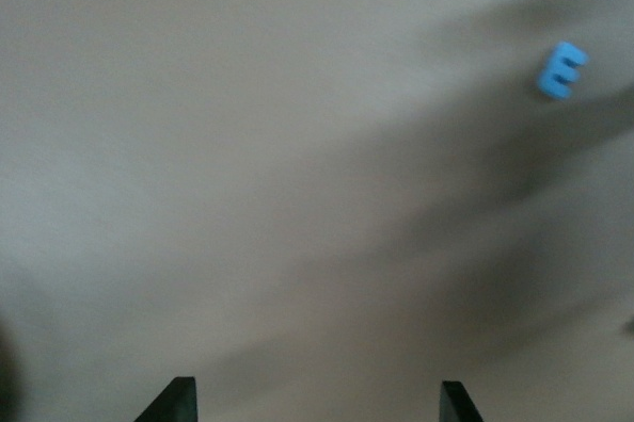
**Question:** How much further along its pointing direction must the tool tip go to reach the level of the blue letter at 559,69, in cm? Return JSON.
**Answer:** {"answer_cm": 16.5}

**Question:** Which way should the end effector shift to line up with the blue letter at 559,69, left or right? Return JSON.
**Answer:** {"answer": "right"}

